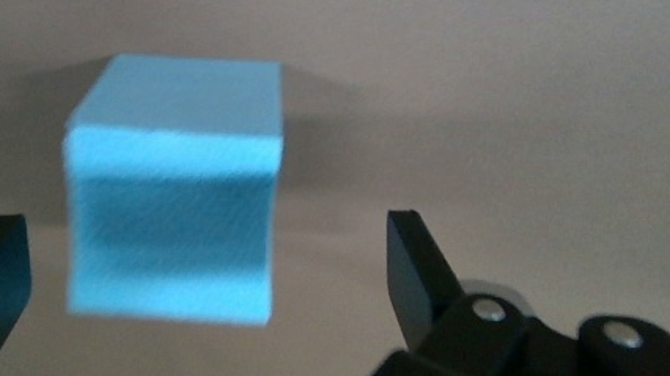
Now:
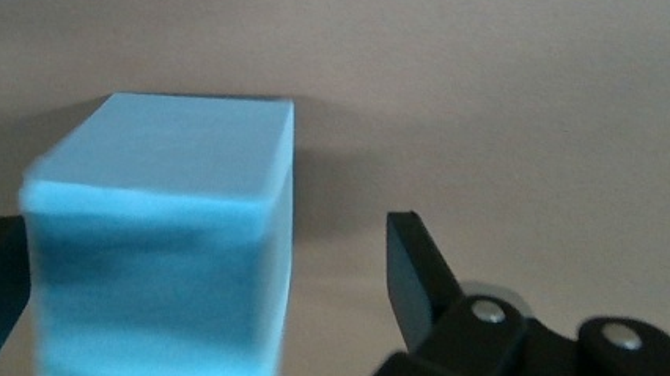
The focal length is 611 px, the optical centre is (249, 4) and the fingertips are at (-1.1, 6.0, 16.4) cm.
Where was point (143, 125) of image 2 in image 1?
[155, 79]
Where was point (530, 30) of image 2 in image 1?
[496, 32]
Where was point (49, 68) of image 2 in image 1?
[60, 28]
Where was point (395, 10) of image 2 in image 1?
[377, 2]
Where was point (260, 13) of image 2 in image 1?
out of view
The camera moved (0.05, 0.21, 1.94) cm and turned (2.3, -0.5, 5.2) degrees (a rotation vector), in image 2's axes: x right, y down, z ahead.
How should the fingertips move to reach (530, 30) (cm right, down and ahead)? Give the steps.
Match in image 1: (496, 32)
Lens distortion: small
Without the rotation = (496, 32) rotated by (-2.3, 0.5, -5.2) degrees = (505, 34)
Disparity in x = 505 - 530 = -25 px
Pixels from centre = 505 - 249 = 256 px
Depth = (focal length · move right - pixels from centre · move ahead) / disparity = (611 · 0.05 - 256 · 1.94) / (-25) = (30.55 - 496.64) / (-25) = -466.09 / (-25) = 18.6 cm
Right of the camera = (x - centre x) · depth / focal length = (530 - 249) · 18.6 / 611 = 8.6 cm
Down from the camera = (y - centre y) · depth / focal length = (30 - 4) · 18.6 / 611 = 0.8 cm
From the fingertips = (right, down, depth) - fingertips = (8.6, 0.8, 18.6) - (-1.1, 6.0, 16.4) = (9.7, -5.2, 2.2) cm
If I closed now, would that point be between the fingertips? no
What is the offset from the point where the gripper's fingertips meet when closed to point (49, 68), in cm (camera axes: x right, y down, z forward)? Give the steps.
Match in image 1: (60, 28)
Lens distortion: small
Without the rotation = (60, 28) rotated by (-2.3, 0.5, -5.2) degrees = (69, 69)
Disparity in x = 69 - 49 = 20 px
Pixels from centre = 69 - 249 = -180 px
Depth = (focal length · move right - pixels from centre · move ahead) / disparity = (611 · 0.05 - (-180) · 1.94) / 20 = (30.55 - (-349.2)) / 20 = 379.75 / 20 = 19.0 cm
Right of the camera = (x - centre x) · depth / focal length = (49 - 249) · 19.0 / 611 = -6.2 cm
Down from the camera = (y - centre y) · depth / focal length = (68 - 4) · 19.0 / 611 = 2.0 cm
From the fingertips = (right, down, depth) - fingertips = (-6.2, 2.0, 19.0) - (-1.1, 6.0, 16.4) = (-5.1, -4.0, 2.6) cm
If I closed now, would that point be between the fingertips? no
